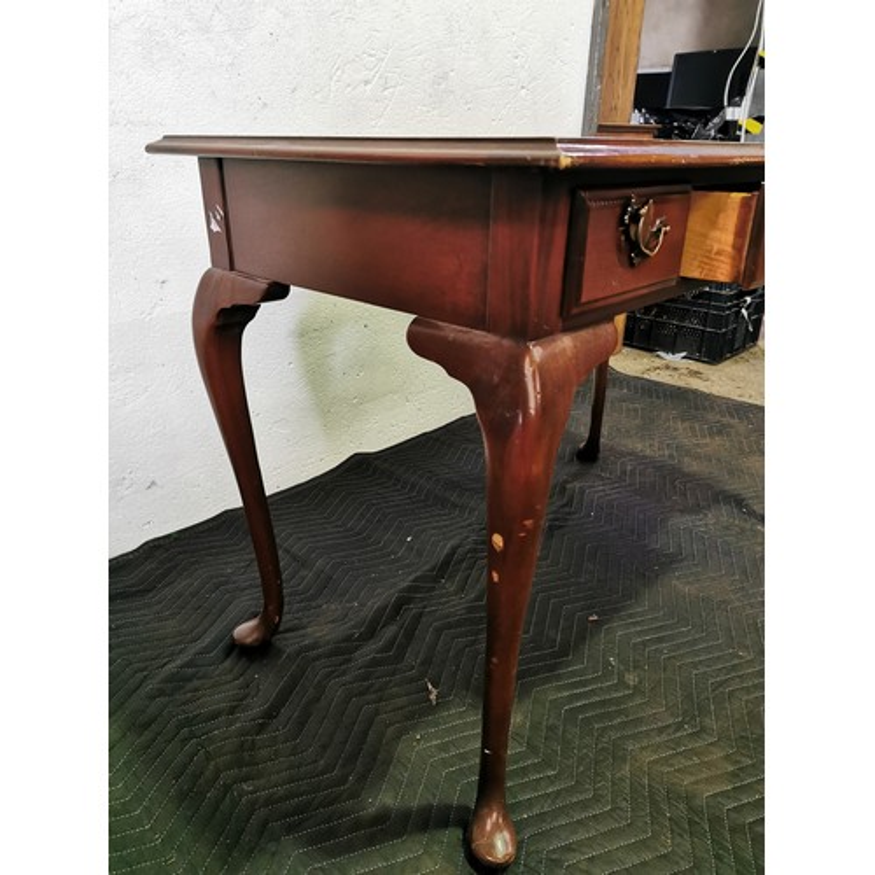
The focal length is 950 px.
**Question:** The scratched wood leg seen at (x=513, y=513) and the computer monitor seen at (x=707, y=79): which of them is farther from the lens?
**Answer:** computer monitor

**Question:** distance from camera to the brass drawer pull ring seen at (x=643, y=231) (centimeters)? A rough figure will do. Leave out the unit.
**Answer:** 97

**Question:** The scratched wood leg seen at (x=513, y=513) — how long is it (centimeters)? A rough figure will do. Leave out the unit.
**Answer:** 53

